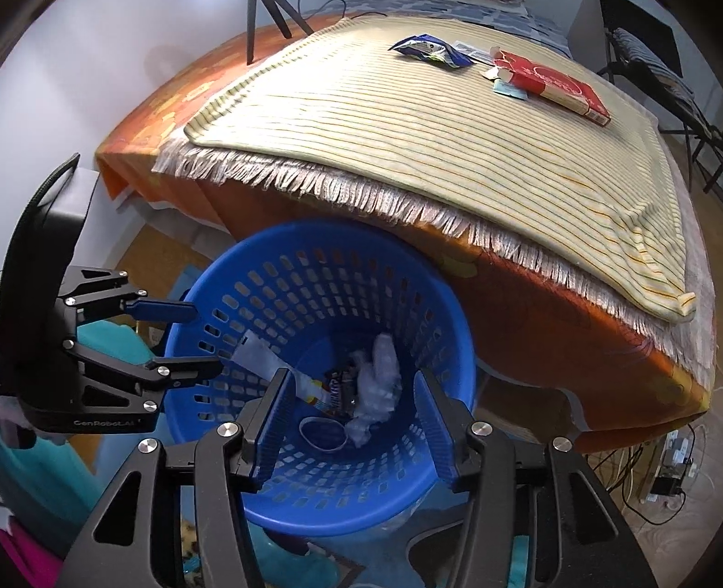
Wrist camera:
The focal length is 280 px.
Judging by eye, the striped fringed bedspread at 406,115 is 20.2 cm from the camera.
Going straight from pixel 334,542 to the striped fringed bedspread at 406,115 covers 55.6 cm.
The distance between the lens and pixel 296,175 is 19.1 cm.
Depth-wise, of pixel 568,192 and pixel 336,79, the nearer is pixel 568,192.
